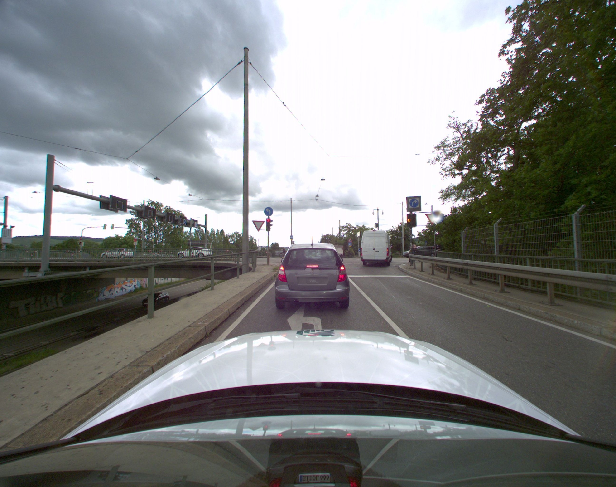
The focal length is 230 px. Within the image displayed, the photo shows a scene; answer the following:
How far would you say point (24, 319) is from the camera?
1047 inches

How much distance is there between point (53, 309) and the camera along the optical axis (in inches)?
1179

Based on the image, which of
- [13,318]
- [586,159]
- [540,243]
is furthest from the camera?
[13,318]

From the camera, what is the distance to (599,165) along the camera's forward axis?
7.22m

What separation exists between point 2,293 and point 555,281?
144 ft

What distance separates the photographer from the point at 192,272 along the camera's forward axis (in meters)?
18.3

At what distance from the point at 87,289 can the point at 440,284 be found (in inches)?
1844

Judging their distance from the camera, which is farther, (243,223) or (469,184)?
(469,184)

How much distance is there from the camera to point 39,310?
28438mm

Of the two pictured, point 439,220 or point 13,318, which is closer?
point 439,220

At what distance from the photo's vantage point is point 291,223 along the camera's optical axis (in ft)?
153

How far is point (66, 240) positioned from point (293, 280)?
66.6 meters

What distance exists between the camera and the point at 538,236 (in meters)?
12.1

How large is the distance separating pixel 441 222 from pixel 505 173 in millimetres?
6979

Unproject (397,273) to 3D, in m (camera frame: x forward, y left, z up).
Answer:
(11.98, -4.42, -1.63)

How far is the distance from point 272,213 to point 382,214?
18010mm

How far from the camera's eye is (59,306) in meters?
30.6

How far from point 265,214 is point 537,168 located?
43.9 feet

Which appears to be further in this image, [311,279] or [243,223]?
[243,223]

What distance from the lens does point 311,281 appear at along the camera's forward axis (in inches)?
204

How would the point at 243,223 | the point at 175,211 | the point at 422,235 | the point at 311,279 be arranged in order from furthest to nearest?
the point at 175,211 > the point at 422,235 > the point at 243,223 > the point at 311,279

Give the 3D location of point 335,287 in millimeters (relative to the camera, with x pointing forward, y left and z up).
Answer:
(5169, -524, -1004)

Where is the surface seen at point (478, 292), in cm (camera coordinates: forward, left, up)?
(666, -479, -144)
